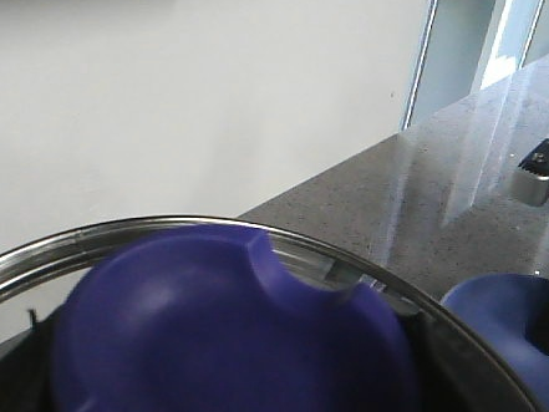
camera to the spot at [426, 174] longer than camera to the spot at [111, 163]?
[a] Yes
[b] No
a
What's the range from the camera to the spot at [46, 51]?
[a] 39.0 centimetres
[b] 76.7 centimetres
a
I'd like to know how much farther the spot at [402, 143] is than the spot at [420, 327] from where the camera is.
[a] 115.0 centimetres
[b] 184.6 centimetres
[c] 71.6 centimetres
[d] 296.3 centimetres
c
What's the depth to the spot at [79, 143]?
[a] 159.8 centimetres
[b] 44.3 centimetres
[c] 67.9 centimetres
[d] 104.2 centimetres
b
Is the spot at [524, 364] more distant from the camera than 70 centimetres?
[a] No
[b] Yes
a
Can you measure the spot at [402, 143] to the spot at [426, 174]?
[a] 15.6 centimetres
[b] 31.1 centimetres
[c] 7.8 centimetres
c
